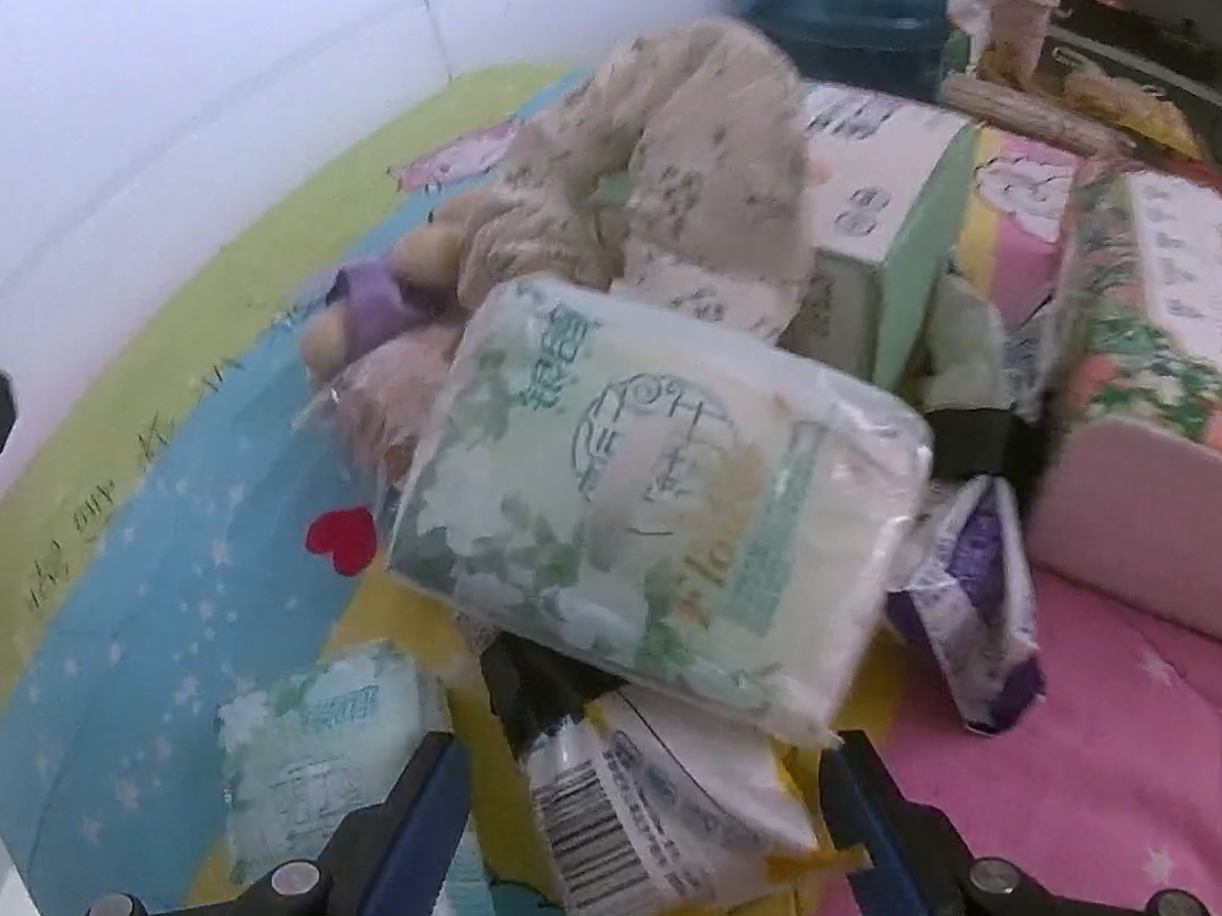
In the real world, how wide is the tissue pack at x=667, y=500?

0.075 m

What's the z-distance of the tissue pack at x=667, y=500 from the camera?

0.097 m

